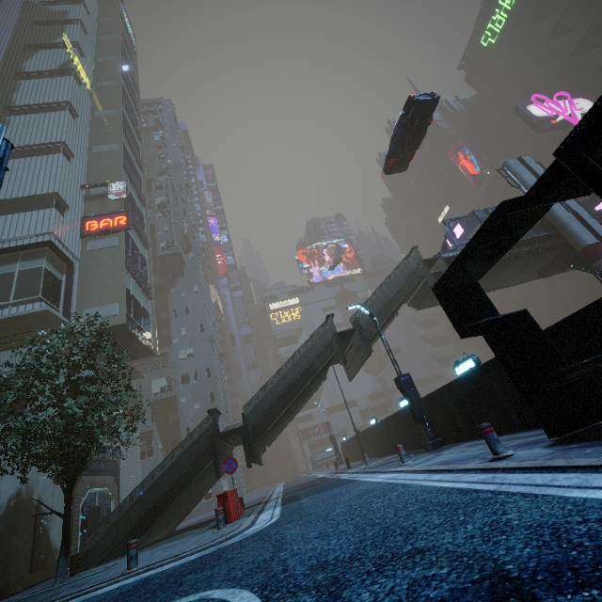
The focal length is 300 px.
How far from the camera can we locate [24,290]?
17.7 m

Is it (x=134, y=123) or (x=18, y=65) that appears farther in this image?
(x=134, y=123)

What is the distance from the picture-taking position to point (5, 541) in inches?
459

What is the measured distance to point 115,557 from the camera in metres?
11.1

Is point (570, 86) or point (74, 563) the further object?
point (570, 86)

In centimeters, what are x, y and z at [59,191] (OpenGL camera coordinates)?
(-1705, 774, -2127)

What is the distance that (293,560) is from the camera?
11.7ft

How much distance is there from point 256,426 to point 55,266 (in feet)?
56.6

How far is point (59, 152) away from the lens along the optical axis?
2342 centimetres

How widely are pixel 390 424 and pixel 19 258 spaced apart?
24.8 metres

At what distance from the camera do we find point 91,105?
1240 inches

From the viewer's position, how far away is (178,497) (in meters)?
12.1

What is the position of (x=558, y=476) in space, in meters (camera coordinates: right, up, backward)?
(2.88, -1.96, -3.37)

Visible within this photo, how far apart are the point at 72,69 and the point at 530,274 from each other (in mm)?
44935

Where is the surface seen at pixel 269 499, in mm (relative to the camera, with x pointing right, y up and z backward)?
(-1758, -11049, -16797)

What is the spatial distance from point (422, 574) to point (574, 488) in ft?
5.94

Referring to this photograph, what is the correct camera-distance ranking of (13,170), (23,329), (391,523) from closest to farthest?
(391,523) < (23,329) < (13,170)

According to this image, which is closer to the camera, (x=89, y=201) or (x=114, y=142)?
(x=89, y=201)

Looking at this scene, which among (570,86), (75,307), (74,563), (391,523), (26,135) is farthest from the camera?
(570,86)

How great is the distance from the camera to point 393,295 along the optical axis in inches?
681

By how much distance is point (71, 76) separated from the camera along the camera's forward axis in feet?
93.6

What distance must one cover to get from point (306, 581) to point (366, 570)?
0.62 m

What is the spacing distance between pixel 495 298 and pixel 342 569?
9177cm
